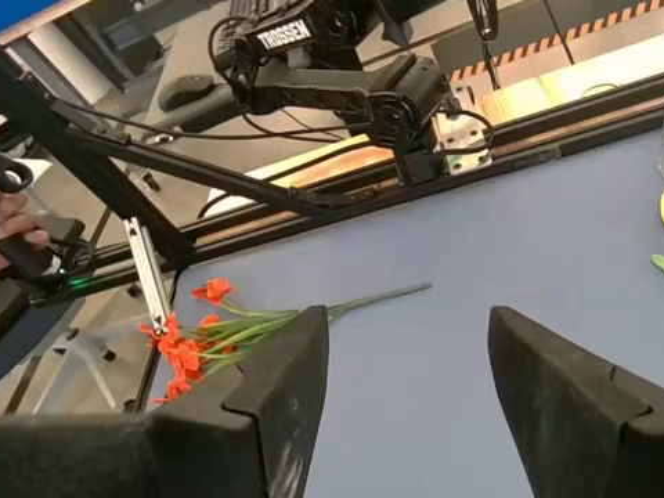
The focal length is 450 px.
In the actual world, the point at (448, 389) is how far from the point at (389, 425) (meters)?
About 0.061 meters

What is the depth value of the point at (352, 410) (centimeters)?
About 41.4 centimeters

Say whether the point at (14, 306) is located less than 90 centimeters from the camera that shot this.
No

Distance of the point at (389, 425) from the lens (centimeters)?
About 39.0 centimeters

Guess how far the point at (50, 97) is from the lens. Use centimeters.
About 48.2 centimeters

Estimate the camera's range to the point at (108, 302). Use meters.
About 2.001 meters

